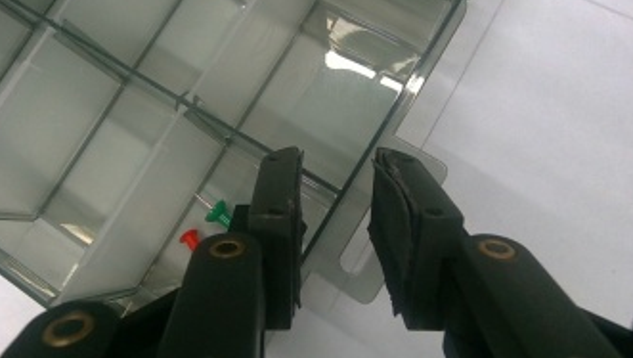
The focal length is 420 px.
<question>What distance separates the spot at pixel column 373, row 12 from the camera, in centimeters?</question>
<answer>15 centimeters</answer>
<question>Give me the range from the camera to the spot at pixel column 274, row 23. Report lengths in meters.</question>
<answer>0.13 meters</answer>
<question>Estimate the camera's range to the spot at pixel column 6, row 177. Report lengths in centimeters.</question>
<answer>13 centimeters</answer>
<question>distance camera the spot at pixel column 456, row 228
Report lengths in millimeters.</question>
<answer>73 millimeters</answer>
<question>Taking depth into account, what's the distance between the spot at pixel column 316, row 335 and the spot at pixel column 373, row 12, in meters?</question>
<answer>0.11 meters</answer>
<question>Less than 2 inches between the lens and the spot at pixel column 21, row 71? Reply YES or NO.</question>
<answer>NO</answer>
